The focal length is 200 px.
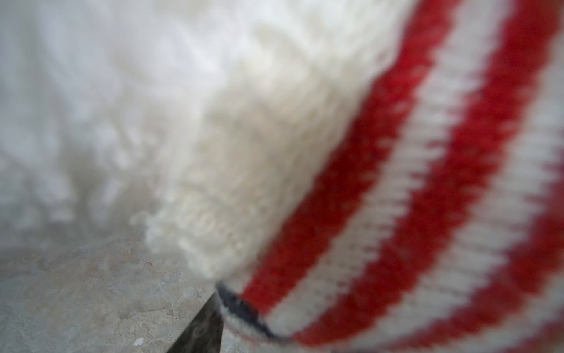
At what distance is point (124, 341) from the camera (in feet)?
0.674

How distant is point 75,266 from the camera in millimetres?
264

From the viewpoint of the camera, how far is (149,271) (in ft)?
0.845

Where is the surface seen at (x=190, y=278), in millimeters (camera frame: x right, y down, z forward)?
(-102, 104, 251)

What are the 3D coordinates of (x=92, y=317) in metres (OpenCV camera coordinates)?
(-0.201, 0.133, 0.221)

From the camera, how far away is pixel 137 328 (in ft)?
0.702

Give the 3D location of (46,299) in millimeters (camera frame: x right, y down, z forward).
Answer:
(-270, 121, 235)

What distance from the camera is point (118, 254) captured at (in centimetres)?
27.4

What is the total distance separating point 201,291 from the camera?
0.239 metres

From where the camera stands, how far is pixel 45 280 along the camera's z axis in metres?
0.251

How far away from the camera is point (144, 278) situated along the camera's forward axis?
251mm

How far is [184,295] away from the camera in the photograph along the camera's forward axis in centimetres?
23.6
